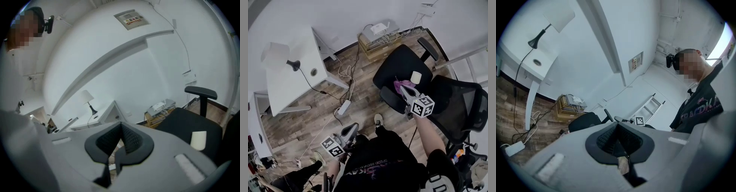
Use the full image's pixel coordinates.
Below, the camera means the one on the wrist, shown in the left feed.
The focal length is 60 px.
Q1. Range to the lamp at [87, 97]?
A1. roughly 27.1 inches

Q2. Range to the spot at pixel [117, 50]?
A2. roughly 29.4 inches

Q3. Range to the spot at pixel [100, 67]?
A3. roughly 35.8 inches

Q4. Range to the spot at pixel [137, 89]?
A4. roughly 35.6 inches

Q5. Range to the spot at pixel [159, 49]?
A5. roughly 25.6 inches

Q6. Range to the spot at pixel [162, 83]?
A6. roughly 31.6 inches

